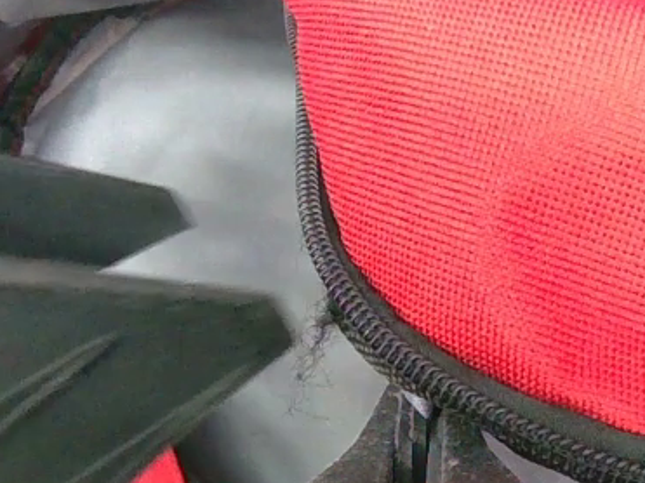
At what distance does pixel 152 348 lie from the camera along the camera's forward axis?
0.480 feet

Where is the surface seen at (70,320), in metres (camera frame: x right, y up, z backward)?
(-0.042, -0.014, -0.138)

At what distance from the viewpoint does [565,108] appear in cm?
10.6

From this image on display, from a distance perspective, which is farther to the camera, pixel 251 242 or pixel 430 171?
pixel 251 242

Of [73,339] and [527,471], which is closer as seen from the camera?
[527,471]

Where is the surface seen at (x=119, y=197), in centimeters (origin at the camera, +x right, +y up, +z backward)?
(-5.7, 1.2, -23.5)

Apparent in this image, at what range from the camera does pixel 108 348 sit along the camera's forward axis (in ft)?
0.47

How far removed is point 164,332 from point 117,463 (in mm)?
27

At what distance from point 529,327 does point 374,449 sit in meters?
0.03

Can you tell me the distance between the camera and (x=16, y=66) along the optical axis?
31.4cm

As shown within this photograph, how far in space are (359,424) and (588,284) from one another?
0.20m

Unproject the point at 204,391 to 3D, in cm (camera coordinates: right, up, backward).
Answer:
(-2.3, -3.0, -15.4)

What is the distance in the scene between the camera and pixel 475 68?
112mm

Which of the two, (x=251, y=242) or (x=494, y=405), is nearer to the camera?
(x=494, y=405)

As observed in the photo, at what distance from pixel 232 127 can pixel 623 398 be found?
0.765 feet

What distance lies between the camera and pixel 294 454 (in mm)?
298

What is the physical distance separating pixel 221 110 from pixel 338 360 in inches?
4.29

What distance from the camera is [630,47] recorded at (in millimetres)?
105

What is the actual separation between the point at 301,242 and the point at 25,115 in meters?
0.13

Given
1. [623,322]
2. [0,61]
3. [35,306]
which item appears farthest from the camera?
[0,61]

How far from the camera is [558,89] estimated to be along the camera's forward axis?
10.6 cm

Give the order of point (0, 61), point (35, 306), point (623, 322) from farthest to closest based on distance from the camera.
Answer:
point (0, 61) > point (35, 306) > point (623, 322)

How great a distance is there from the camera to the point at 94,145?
332mm
